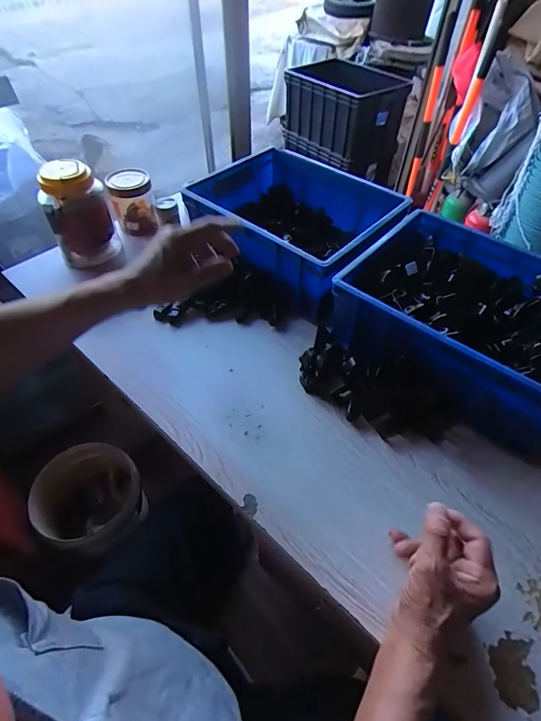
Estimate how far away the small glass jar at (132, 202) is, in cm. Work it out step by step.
Opposite edges: (124, 169), (145, 237)
Real size ≈ 14.7 cm
Size in the image = √((145 - 124)² + (237 - 169)²) = 71 px
Focal length ≈ 380 px
Distance from the camera = focal length · real size / size in the image = 380 · 14.7 / 71 = 78.7 cm
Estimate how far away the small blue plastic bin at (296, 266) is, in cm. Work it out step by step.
Opposite edges: (181, 192), (318, 310)
Real size ≈ 34.4 cm
Size in the image = √((318 - 181)² + (310 - 192)²) = 181 px
Distance from the camera = focal length · real size / size in the image = 380 · 34.4 / 181 = 72.2 cm
